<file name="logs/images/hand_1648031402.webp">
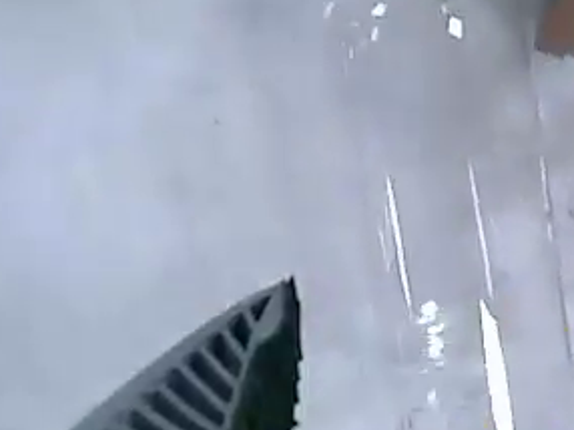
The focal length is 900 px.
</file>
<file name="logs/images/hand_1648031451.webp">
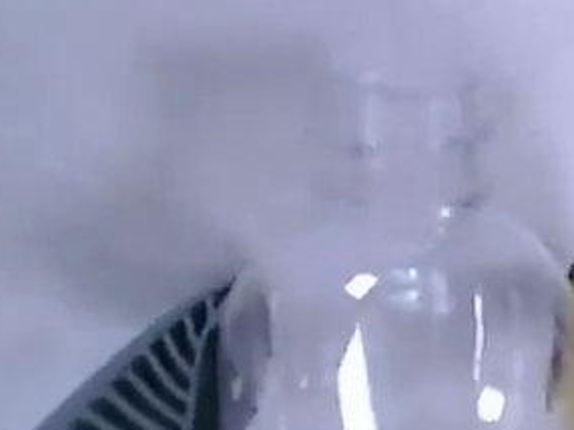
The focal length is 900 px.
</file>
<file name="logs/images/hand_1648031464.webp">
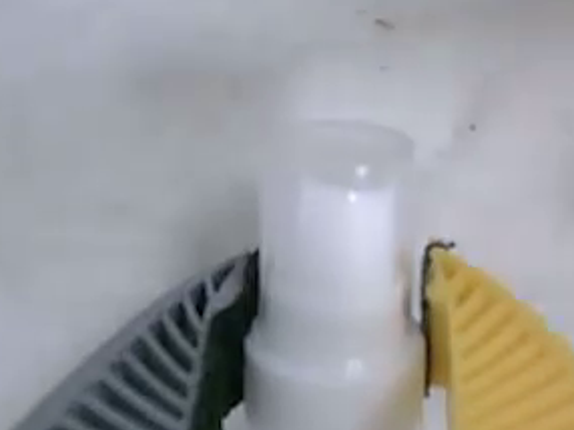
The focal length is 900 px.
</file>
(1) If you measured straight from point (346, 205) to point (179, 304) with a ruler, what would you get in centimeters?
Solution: I'd say 2.5 centimetres.
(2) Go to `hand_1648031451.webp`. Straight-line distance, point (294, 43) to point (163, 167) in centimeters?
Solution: Approximately 2.3 centimetres.
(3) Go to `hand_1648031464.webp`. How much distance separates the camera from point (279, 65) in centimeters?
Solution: About 13.8 centimetres from the camera.
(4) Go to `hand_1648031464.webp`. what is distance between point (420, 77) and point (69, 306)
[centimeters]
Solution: My estimate is 6.5 centimetres.
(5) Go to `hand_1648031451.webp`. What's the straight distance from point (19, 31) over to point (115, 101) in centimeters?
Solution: Looks like 1.4 centimetres.
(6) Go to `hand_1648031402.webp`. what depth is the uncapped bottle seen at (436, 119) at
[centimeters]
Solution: Maybe 18.9 centimetres.
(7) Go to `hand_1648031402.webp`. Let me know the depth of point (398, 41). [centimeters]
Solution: 18.4 centimetres or so.
